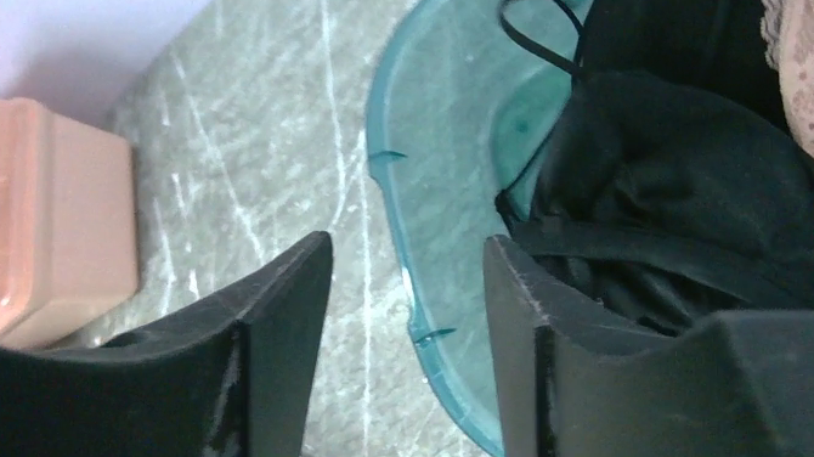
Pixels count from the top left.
If the gripper moves 0.07 m in the direction it points, is it still short of the black garment near [671, 23], or not? yes
How far should the end effector advance along its axis to be level with the teal bin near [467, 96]? No need to be exact. approximately 0.17 m
The teal bin - right of the hand or not? yes
Is the black garment near [671, 23] further left than the gripper is? no
